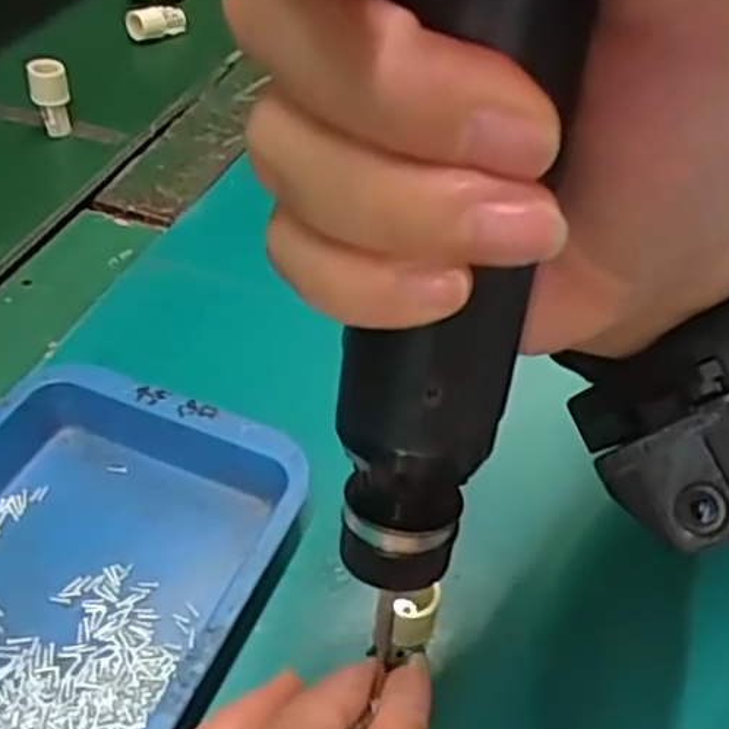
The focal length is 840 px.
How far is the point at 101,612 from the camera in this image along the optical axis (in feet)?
0.930

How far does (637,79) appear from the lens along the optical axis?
0.407ft

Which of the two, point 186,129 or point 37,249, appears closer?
point 37,249

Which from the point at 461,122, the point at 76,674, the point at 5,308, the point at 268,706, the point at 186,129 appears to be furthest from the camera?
the point at 186,129

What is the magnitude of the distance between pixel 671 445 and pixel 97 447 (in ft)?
0.766

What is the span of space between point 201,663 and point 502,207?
0.186 m

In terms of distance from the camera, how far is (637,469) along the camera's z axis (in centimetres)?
17.6

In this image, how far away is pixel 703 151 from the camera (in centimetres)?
13.0

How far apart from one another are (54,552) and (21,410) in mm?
55

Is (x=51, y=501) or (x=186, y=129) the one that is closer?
(x=51, y=501)

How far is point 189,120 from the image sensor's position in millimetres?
501

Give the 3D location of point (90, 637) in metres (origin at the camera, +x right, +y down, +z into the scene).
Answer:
(-0.089, 0.089, 0.277)

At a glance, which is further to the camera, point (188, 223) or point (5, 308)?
point (188, 223)

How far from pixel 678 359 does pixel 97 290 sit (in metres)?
0.287

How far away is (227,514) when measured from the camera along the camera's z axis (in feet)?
1.030

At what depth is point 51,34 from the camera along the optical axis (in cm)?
57.3

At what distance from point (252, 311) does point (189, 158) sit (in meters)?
0.125

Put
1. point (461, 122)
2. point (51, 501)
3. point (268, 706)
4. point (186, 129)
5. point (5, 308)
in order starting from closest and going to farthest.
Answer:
point (461, 122) → point (268, 706) → point (51, 501) → point (5, 308) → point (186, 129)

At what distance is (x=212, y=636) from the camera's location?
260mm

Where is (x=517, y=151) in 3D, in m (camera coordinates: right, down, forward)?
(0.022, -0.030, 0.118)

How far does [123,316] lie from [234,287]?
53 mm

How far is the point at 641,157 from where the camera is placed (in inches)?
5.14

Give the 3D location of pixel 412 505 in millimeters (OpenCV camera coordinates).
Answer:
(10, 28, 167)
